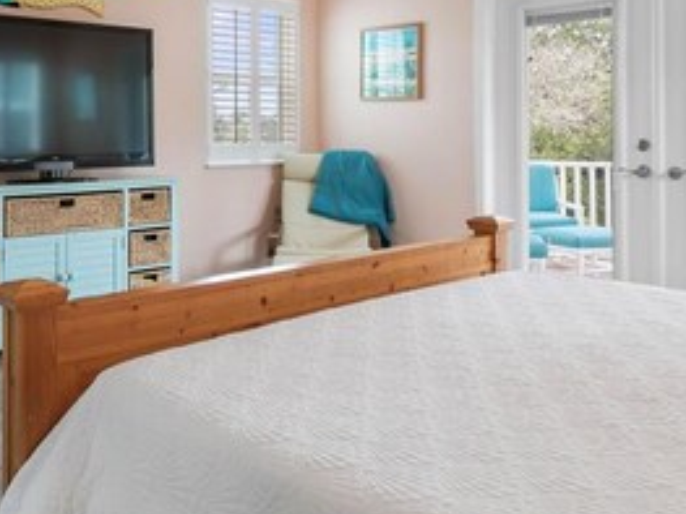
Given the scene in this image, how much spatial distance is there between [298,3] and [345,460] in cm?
433

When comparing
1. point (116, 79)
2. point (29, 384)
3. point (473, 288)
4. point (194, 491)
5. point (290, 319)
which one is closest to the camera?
point (194, 491)

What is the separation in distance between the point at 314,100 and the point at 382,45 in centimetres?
66

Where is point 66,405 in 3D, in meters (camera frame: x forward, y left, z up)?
(1.60, 0.59, -0.32)

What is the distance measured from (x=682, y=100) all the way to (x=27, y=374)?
3413 millimetres

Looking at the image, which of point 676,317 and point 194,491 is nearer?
point 194,491

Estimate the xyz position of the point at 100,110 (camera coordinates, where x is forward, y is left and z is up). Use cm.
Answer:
(383, 129, 77)

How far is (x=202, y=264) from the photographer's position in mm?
4748

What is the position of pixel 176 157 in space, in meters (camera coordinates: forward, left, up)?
(4.46, 1.01, 0.60)

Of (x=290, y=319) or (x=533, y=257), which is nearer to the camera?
(x=290, y=319)

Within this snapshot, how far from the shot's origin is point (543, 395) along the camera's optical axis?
1583 millimetres

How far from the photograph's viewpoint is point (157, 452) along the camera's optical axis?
1.34 metres

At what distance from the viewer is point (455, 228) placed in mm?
4695

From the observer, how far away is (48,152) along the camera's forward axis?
11.9ft

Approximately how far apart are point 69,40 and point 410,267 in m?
2.21

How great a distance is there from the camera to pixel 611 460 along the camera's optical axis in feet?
4.24

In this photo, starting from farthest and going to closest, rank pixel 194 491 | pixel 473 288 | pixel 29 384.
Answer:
pixel 473 288, pixel 29 384, pixel 194 491

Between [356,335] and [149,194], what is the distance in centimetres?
229

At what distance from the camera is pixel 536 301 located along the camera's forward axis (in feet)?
7.80

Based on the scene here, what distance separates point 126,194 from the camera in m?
3.77

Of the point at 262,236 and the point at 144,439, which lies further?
the point at 262,236

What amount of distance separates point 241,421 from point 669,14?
11.1 feet

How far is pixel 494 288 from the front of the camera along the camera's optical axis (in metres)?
2.54
